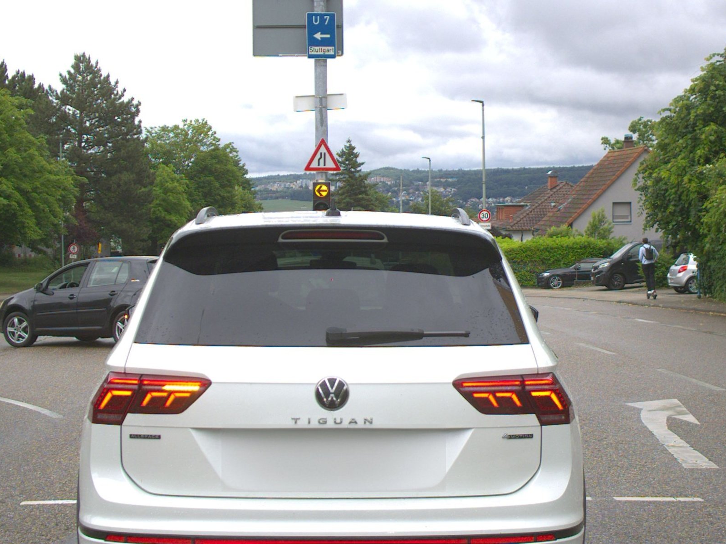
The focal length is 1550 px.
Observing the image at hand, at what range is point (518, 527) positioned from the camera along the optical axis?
16.1ft

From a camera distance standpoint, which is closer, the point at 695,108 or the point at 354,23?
the point at 354,23

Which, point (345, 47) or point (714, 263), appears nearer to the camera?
point (345, 47)

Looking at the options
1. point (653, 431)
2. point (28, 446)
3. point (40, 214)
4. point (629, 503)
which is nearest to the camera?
point (629, 503)

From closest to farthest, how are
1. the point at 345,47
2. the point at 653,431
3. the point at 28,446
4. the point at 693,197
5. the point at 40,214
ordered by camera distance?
the point at 28,446
the point at 653,431
the point at 345,47
the point at 693,197
the point at 40,214

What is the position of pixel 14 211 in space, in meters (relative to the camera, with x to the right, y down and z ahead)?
(-17.59, -3.04, 78.63)

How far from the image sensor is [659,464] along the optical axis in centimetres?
1110

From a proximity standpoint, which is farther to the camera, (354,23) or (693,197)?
(693,197)

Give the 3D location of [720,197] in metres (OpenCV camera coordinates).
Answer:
(10.51, -2.18, 45.63)

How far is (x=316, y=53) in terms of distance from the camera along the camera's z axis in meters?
34.2

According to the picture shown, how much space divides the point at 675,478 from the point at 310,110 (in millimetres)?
24398

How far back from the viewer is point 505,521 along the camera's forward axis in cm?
490

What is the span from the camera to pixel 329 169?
3400cm

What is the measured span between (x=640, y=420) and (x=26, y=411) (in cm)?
575

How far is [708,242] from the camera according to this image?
1838 inches

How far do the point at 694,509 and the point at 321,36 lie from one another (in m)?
25.6

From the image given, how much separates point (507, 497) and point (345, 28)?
2954cm

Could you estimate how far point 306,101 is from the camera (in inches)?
1336

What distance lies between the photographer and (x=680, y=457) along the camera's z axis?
11425 millimetres

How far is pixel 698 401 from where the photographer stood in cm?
1545

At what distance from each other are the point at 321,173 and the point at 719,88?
1741 centimetres

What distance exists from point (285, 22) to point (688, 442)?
23.4m

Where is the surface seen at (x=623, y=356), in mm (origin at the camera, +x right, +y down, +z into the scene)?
(3649, 1177, 21766)
